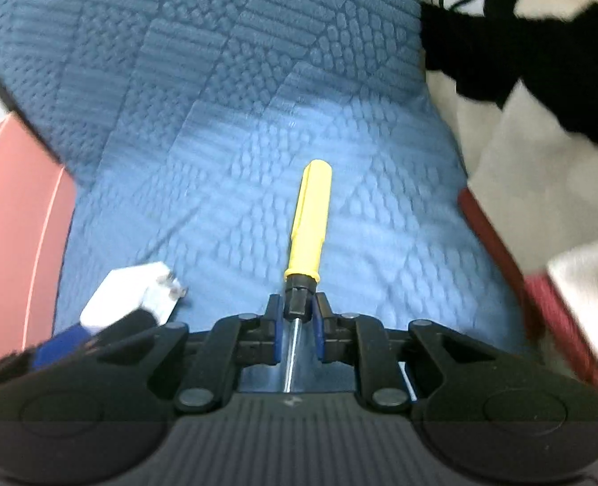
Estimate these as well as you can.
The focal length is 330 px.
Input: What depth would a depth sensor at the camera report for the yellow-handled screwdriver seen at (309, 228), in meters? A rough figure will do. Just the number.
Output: 0.18
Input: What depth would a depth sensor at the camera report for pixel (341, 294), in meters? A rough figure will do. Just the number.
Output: 0.20
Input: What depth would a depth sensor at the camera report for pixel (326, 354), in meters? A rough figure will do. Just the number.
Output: 0.10
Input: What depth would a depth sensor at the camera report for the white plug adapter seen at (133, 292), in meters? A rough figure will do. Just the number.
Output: 0.18
